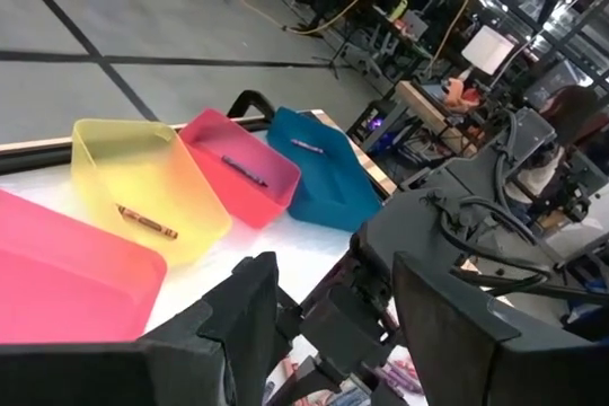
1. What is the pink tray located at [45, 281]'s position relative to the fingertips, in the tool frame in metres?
Left: 0.261 metres / down: 0.134 metres / forward: 0.210 metres.
